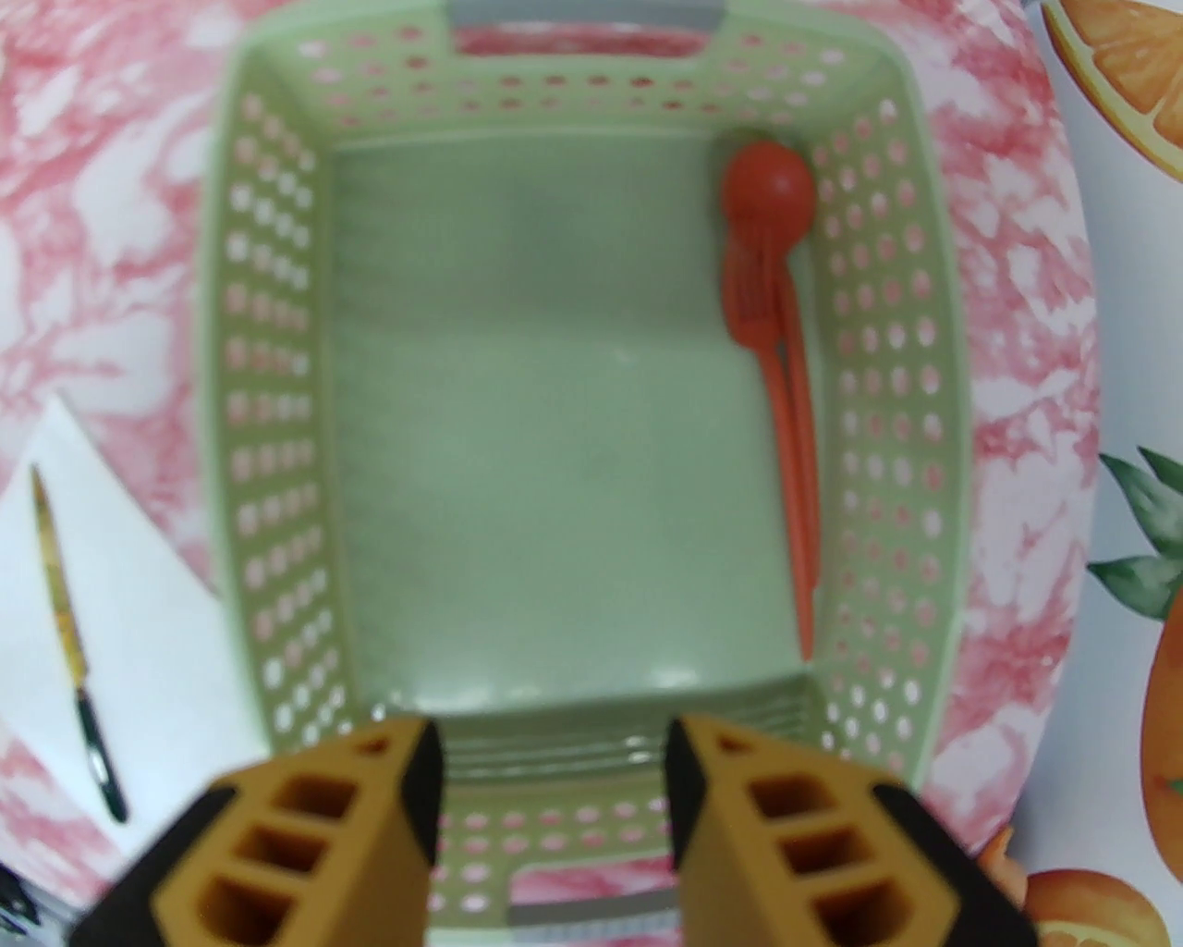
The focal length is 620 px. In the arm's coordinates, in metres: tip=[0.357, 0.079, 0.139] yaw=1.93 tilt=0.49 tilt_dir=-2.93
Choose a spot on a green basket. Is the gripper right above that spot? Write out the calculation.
Green basket: pixel (217, 371)
Going straight down, the gripper lands at: (535, 583)
Gap right in the image ≈ -0.086 m
Gap up in the image ≈ 0.070 m
Image right, in the arm's axes = (cos(yaw), sin(yaw)) = (cos(1.93), sin(1.93)) = (-0.352, 0.936)
Image up, in the arm's axes = (-sin(yaw), cos(yaw)) = (-0.936, -0.352)
Move = gap right × image right + gap up × image up = -0.086 × (-0.352, 0.936) + 0.070 × (-0.936, -0.352) = (-0.035, -0.105) m
Goal = tip + move = (0.357, 0.079) + (-0.035, -0.105) = (0.322, -0.026) m
Length of the move = √((-0.035)² + (-0.105)²) = 0.111 m
Lined up (within 0.02 m)? 0.111 ≥ 0.02, so no
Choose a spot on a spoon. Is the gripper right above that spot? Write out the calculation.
Spoon: pixel (768, 190)
Going straight down, the gripper lands at: (535, 583)
Gap right in the image ≈ 0.086 m
Gap up in the image ≈ 0.143 m
Image right, in the arm's axes = (cos(yaw), sin(yaw)) = (cos(1.93), sin(1.93)) = (-0.352, 0.936)
Image up, in the arm's axes = (-sin(yaw), cos(yaw)) = (-0.936, -0.352)
Move = gap right × image right + gap up × image up = 0.086 × (-0.352, 0.936) + 0.143 × (-0.936, -0.352) = (-0.164, 0.030) m
Goal = tip + move = (0.357, 0.079) + (-0.164, 0.030) = (0.193, 0.109) m
Length of the move = √((-0.164)² + 0.030²) = 0.167 m
Lined up (within 0.02 m)? 0.167 ≥ 0.02, so no
